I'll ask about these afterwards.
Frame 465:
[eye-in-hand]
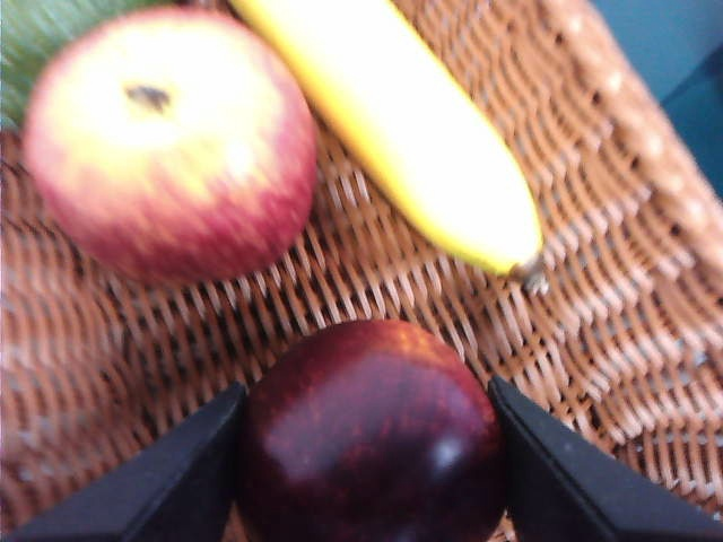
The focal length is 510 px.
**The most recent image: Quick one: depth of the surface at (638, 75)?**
Roughly 20.8 cm

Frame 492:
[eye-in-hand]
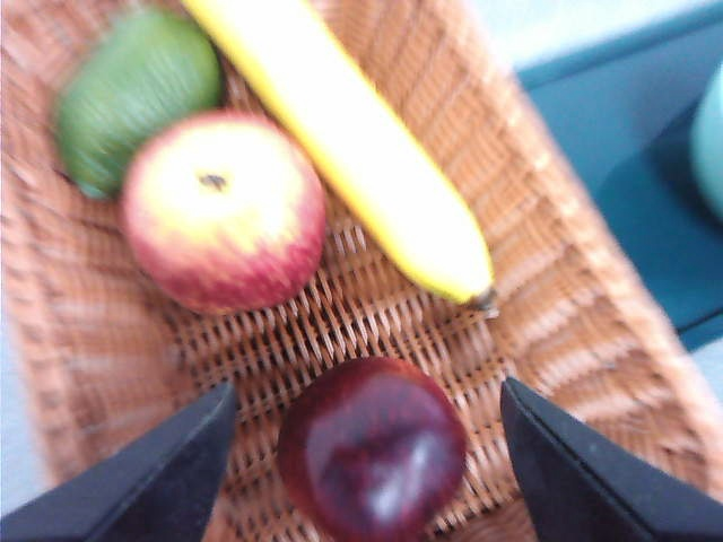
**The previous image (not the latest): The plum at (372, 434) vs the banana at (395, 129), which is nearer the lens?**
The plum

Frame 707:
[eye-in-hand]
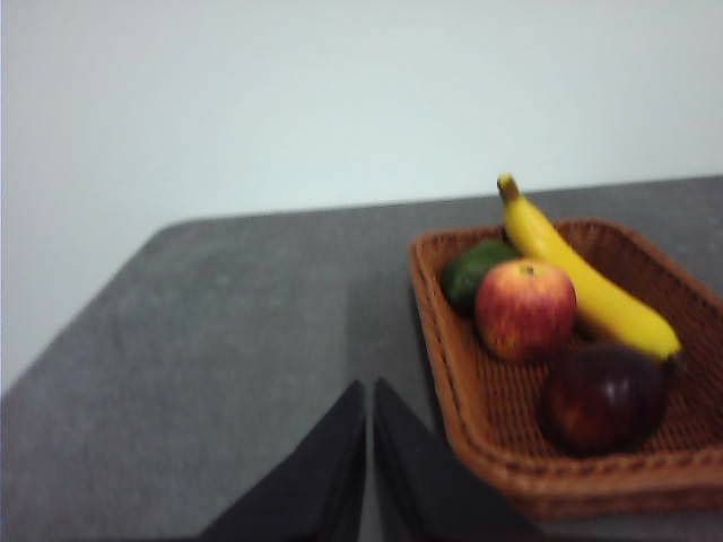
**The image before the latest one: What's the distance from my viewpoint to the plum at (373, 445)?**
Roughly 14.9 cm

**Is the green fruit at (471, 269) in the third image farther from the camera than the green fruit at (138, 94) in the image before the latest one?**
Yes

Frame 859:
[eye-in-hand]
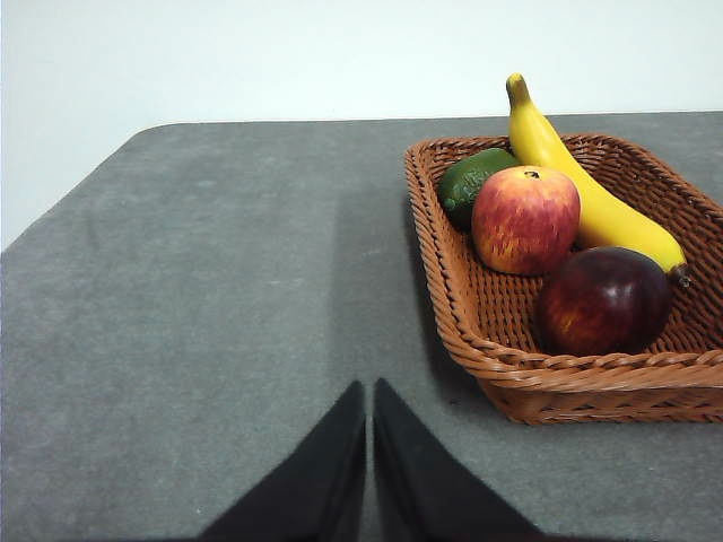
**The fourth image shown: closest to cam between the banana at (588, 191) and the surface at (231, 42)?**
The banana at (588, 191)

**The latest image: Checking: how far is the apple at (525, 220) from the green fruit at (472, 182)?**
Roughly 7.4 cm

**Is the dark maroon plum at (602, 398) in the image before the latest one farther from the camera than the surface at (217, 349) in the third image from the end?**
Yes

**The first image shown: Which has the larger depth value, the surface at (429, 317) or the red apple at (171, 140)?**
The surface at (429, 317)

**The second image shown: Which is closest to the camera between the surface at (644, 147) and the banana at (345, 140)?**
The banana at (345, 140)

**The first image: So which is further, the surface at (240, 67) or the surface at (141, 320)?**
The surface at (141, 320)

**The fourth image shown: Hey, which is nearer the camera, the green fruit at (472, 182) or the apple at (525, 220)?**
The apple

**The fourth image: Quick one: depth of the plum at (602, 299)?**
Roughly 24.7 cm

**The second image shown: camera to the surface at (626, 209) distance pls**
Roughly 25.3 cm

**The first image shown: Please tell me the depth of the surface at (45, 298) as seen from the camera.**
Roughly 14.6 cm

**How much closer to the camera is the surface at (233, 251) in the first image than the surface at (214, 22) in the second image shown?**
7.4 cm

